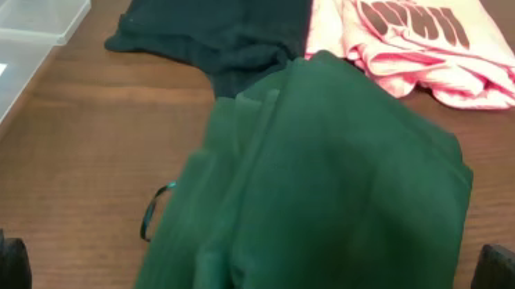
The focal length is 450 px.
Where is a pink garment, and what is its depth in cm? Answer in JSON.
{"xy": [400, 20], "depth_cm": 32.3}
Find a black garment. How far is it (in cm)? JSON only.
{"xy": [216, 14], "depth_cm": 36.4}
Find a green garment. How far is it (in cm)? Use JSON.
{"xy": [296, 274], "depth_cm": 17.0}
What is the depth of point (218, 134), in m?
0.218
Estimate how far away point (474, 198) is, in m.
0.273
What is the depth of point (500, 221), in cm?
26.2
